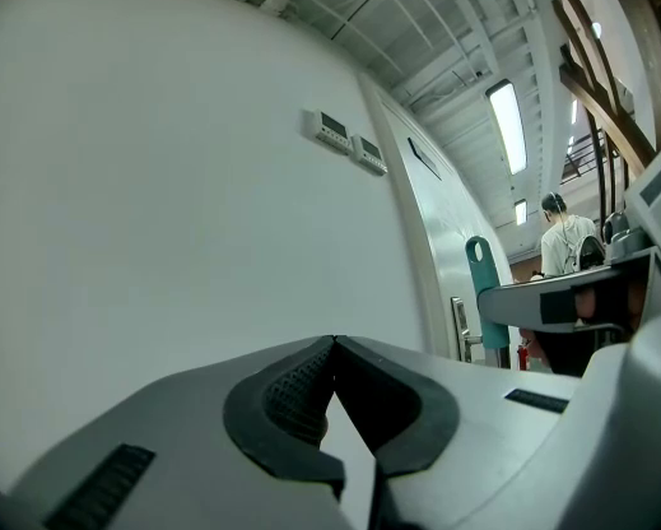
Check whether the distance from the camera to point (x=489, y=164) exceeds 130 cm.
Answer:
yep
i need the depth for point (x=452, y=89)
A rough figure will do.
Answer:
95 cm
Find the distance between point (x=461, y=256) and the camera. A rough figure will do.
Answer:
70 cm
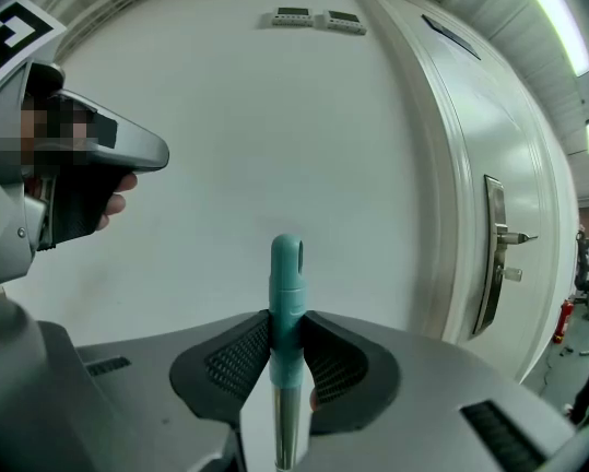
Check whether the distance from the camera to point (x=425, y=141) exceeds 50 cm.
Answer:
nope
i need the depth for point (x=259, y=224)
A rough figure will do.
Answer:
19 cm
Find the distance between point (x=408, y=130) and the camera. A rough figure will do.
Answer:
20 cm
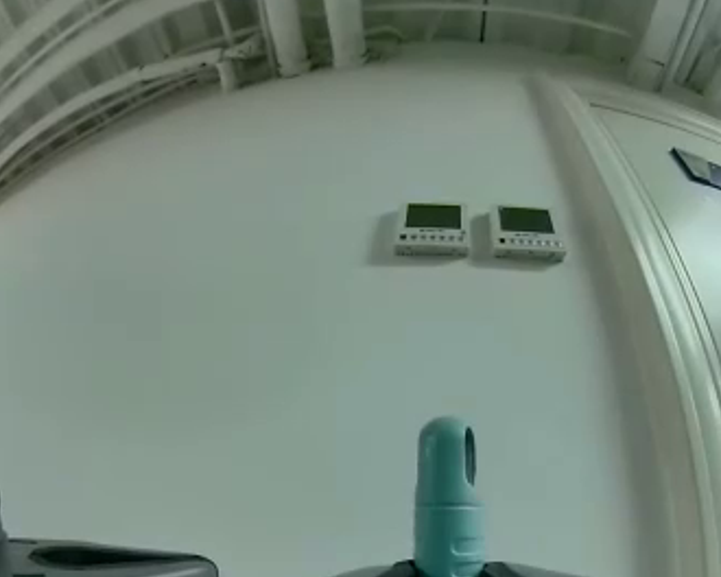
Check whether the distance from the camera to point (x=704, y=184) exceeds 98 cm.
Answer:
nope
i need the depth for point (x=265, y=481)
A rough figure will do.
Answer:
25 cm
Find the distance between point (x=556, y=475) and the camera. A rough figure will do.
Answer:
20 cm
